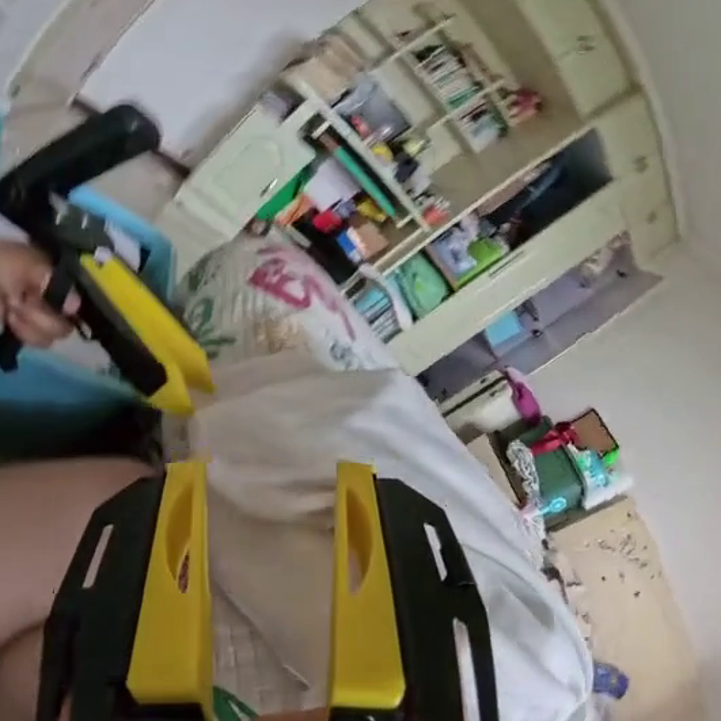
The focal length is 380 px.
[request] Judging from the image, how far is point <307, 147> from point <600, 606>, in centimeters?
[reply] Estimated: 546.7 centimeters.
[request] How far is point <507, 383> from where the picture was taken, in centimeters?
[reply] 451.9 centimeters, roughly.
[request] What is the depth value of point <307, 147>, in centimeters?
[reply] 384.9 centimeters.
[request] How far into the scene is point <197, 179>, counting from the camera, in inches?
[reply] 146.2 inches or so.
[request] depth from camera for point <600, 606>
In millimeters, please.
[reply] Depth: 3067 millimeters.
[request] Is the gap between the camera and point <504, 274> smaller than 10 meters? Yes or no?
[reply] yes
